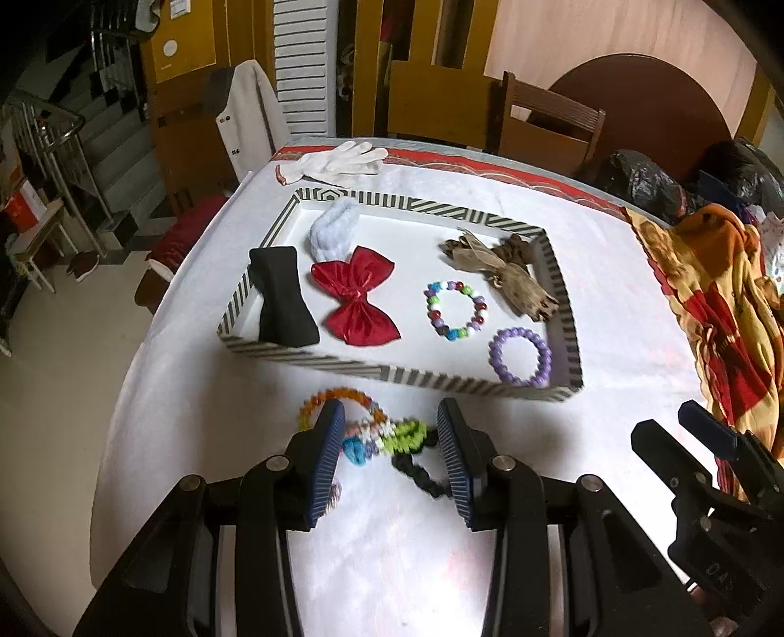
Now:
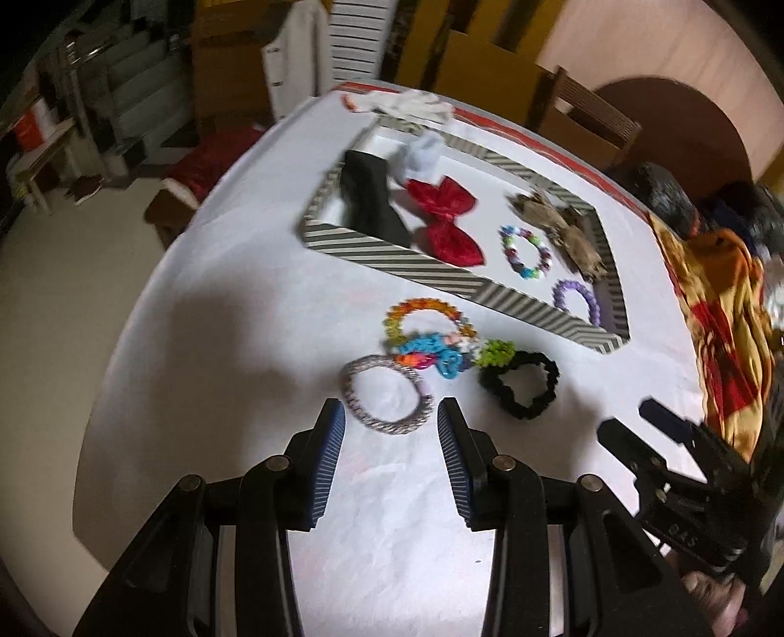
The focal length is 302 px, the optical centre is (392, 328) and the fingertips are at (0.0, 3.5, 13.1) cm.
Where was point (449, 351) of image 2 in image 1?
[351, 442]
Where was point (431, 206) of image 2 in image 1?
[340, 287]
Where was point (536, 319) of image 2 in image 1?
[458, 388]
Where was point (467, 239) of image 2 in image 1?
[379, 315]
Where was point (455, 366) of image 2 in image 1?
[361, 455]
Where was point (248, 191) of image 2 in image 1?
[185, 299]
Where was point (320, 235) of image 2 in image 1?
[233, 344]
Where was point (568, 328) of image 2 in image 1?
[498, 391]
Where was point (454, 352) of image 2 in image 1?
[357, 442]
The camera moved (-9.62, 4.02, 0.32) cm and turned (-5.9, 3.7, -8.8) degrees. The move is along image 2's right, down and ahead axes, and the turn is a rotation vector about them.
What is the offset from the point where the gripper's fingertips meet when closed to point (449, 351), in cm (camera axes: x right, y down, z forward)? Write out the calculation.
In image 1: (351, 442)
Lens distortion: small
With the camera's turn undone = (351, 442) rotated by (5.9, -3.7, 8.8) degrees = (318, 400)
Shift in x = 318 - 449 = -131 px
Pixels from centre = 318 - 392 = -74 px
Depth = (focal length × move right - pixels from centre × move ahead) / shift = (302 × (-9.62) - (-74) × 0.32) / (-131) = (-2905.24 - (-23.68)) / (-131) = -2881.56 / (-131) = 22.0 cm
Right of the camera = (x - centre x) × depth / focal length = (449 - 392) × 22.0 / 302 = 4.2 cm
Down from the camera = (y - centre y) × depth / focal length = (351 - 328) × 22.0 / 302 = 1.7 cm
From the fingertips = (right, down, depth) - fingertips = (4.2, 1.7, 22.0) - (0.0, 3.5, 13.1) = (4.2, -1.8, 8.9) cm
Between the fingers? no
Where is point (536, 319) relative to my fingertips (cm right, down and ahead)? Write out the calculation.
In image 1: (458, 388)
Lens distortion: too large to triangulate
Depth by eye ≈ 24.9 cm
Right of the camera ≈ 12.9 cm
Down from the camera ≈ -0.9 cm
From the fingertips = (right, down, depth) - fingertips = (12.9, -0.9, 24.9) - (0.0, 3.5, 13.1) = (12.9, -4.4, 11.8) cm
Between the fingers? no
